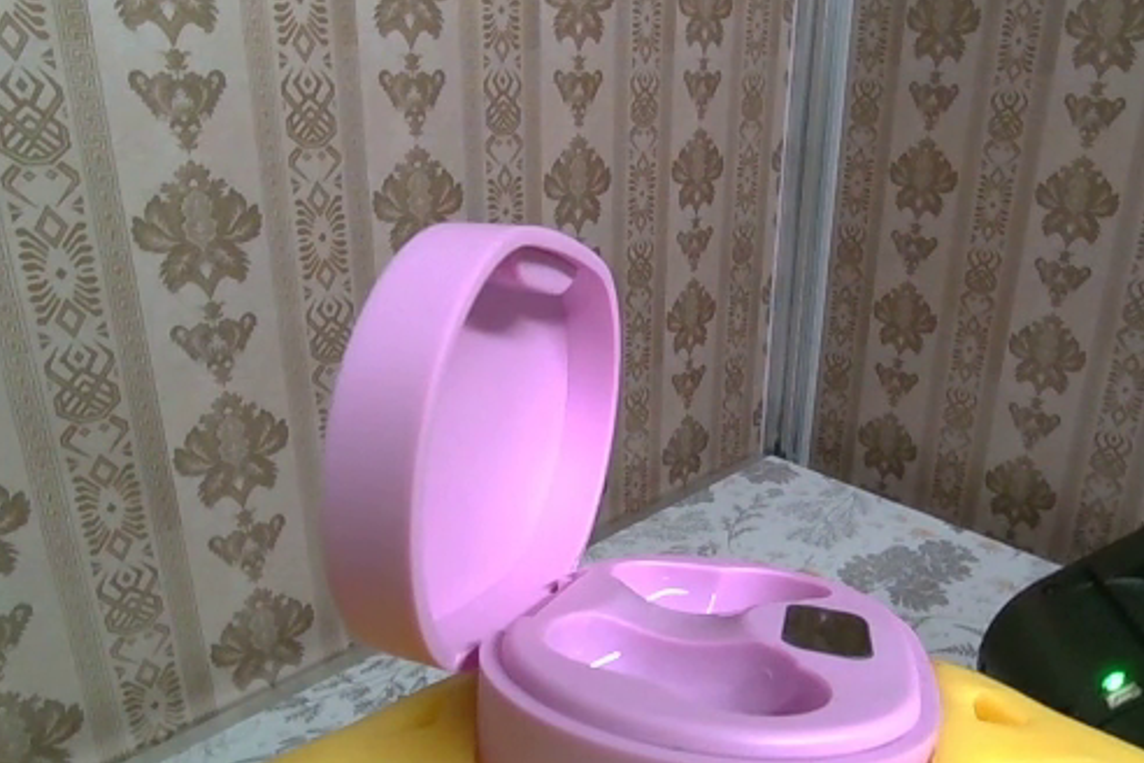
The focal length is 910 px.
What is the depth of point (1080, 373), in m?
0.778
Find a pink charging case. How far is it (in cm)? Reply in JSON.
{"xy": [703, 752], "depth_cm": 6.2}
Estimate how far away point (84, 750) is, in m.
0.528
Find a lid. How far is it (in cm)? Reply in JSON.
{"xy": [468, 438], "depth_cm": 9.3}
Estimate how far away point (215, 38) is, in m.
0.482
